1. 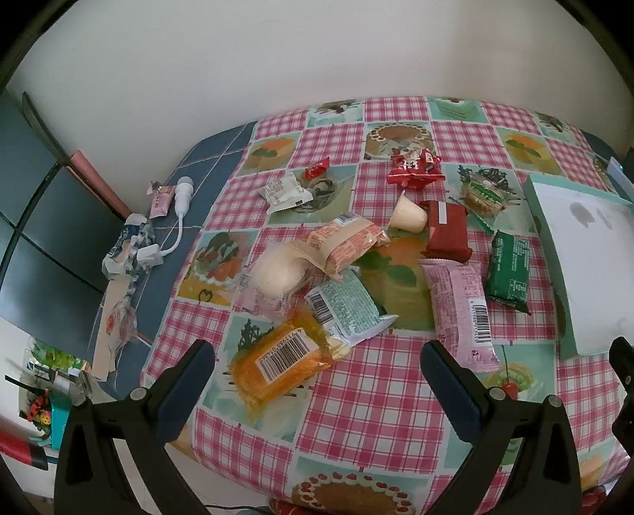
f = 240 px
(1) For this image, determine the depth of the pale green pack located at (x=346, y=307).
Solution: 212 millimeters
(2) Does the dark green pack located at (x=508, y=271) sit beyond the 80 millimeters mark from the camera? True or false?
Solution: true
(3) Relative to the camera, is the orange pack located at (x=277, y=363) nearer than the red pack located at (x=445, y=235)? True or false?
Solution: true
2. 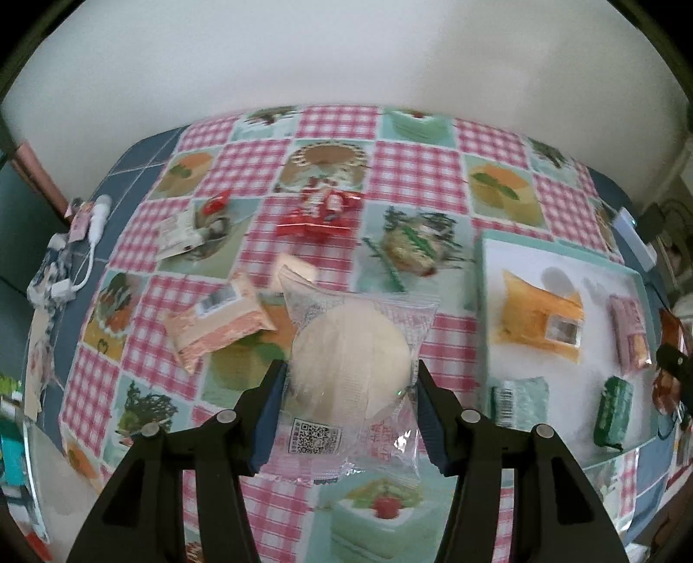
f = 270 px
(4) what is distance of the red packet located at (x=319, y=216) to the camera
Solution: 241 millimeters
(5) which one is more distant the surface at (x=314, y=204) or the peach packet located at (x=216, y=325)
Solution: the surface at (x=314, y=204)
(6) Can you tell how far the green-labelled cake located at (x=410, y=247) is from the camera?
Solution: 237 millimeters
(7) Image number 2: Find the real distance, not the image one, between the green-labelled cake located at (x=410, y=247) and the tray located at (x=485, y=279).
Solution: 75 millimeters
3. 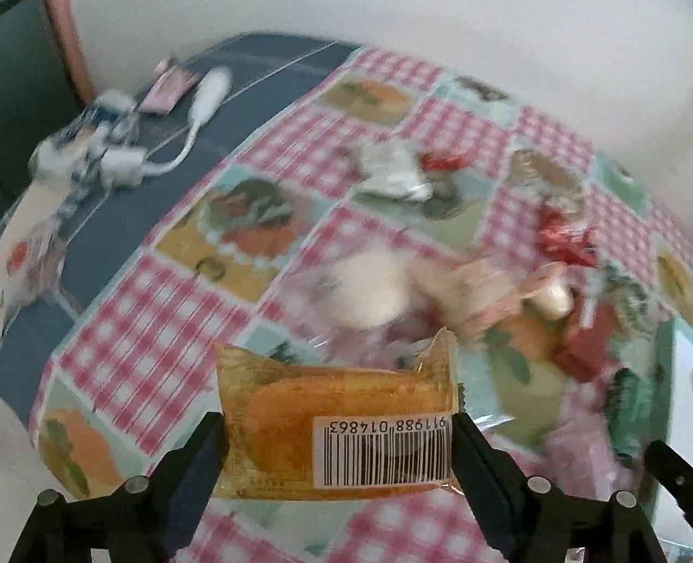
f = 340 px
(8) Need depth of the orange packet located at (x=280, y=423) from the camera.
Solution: 96 millimeters
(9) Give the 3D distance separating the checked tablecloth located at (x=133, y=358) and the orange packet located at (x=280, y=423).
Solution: 180 millimeters
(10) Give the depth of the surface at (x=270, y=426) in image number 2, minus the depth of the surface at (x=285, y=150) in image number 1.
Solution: -344 millimeters
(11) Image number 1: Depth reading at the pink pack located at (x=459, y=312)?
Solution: 168 millimeters
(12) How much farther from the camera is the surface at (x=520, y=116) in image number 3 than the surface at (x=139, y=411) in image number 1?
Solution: 343 millimeters
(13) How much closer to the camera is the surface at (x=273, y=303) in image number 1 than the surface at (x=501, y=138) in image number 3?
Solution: 137 millimeters
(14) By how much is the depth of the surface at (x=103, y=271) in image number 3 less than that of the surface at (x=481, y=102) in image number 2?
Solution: 77 millimeters
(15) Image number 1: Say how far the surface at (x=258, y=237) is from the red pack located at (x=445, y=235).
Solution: 238 millimeters
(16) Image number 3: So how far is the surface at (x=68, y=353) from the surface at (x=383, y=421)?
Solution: 266 millimeters
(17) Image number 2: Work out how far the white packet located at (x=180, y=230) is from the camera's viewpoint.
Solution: 270 millimeters
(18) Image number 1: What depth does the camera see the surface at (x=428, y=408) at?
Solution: 168 millimeters
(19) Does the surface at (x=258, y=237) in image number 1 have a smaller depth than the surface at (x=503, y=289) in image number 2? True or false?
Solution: false
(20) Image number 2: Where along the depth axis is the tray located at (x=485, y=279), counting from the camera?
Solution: 210 millimeters
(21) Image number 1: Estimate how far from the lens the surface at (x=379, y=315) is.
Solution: 203 millimeters
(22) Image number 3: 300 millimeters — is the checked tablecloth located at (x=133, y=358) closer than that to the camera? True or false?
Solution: true
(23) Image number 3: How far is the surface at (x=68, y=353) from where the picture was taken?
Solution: 204 millimeters
